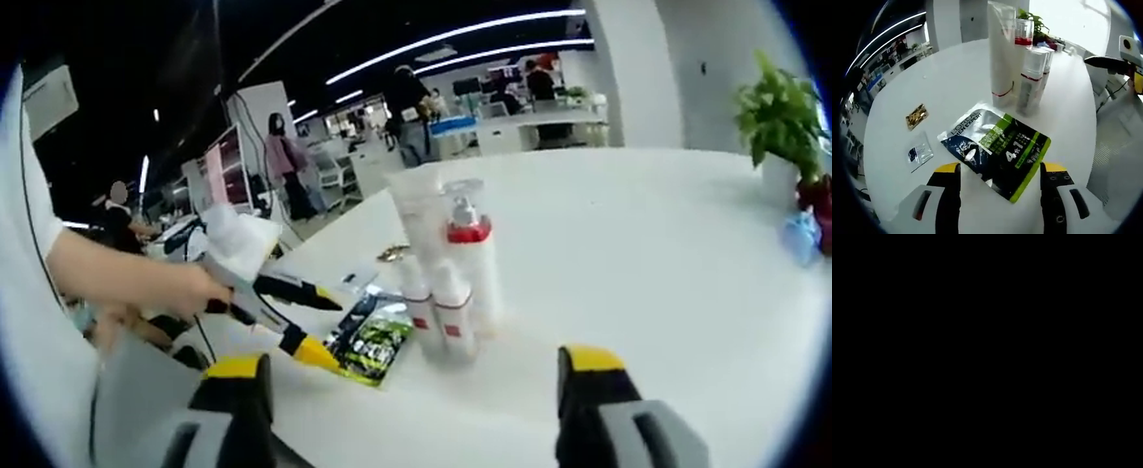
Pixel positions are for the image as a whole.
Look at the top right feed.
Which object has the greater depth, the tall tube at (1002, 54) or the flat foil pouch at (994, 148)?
The flat foil pouch.
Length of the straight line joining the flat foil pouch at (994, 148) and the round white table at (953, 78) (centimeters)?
Close to 26.8 centimeters.
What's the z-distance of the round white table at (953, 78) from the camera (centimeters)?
Depth: 29.4 centimeters.
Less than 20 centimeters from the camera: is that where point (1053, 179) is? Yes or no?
yes
